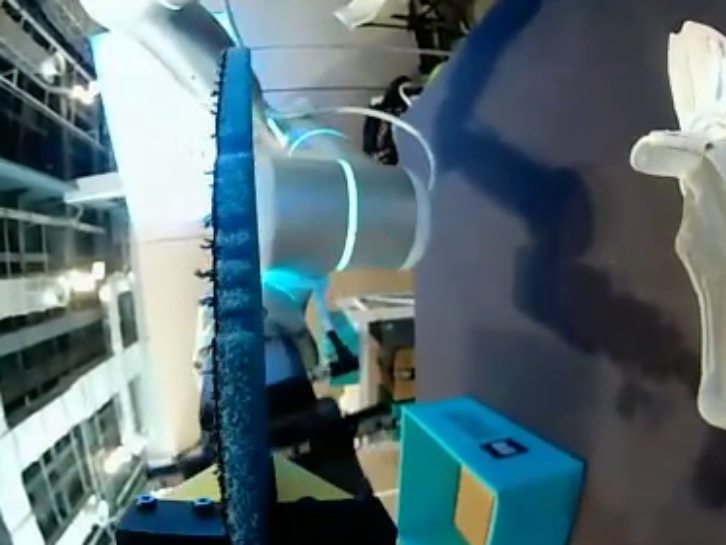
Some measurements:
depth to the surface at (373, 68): 220.7 cm
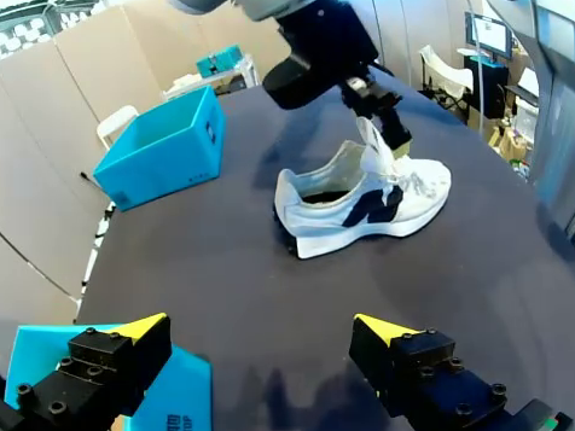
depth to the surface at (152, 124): 77.0 cm
